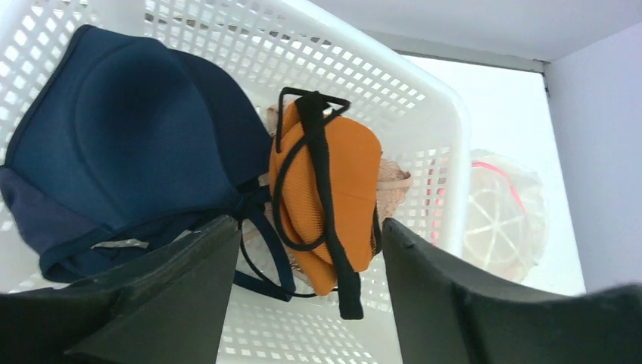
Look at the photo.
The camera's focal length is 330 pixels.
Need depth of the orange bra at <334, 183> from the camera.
25.3 cm.
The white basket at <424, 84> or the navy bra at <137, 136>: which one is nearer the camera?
The navy bra.
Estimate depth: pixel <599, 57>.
54.3 cm.
